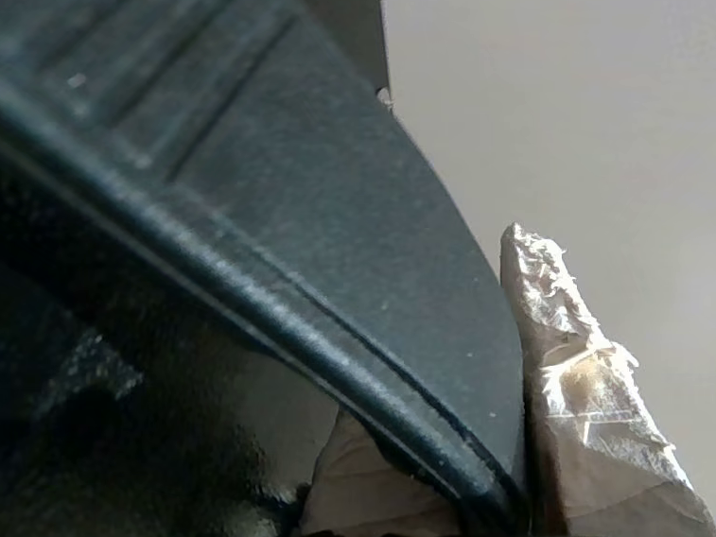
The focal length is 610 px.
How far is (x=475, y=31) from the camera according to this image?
31.0 centimetres

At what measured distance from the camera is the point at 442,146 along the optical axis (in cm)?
32.7

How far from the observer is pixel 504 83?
31.0 centimetres

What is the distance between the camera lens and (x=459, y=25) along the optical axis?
12.30 inches

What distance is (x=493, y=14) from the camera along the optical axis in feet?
1.00

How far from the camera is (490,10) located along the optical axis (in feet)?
1.00

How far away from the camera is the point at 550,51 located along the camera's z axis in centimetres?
30.0
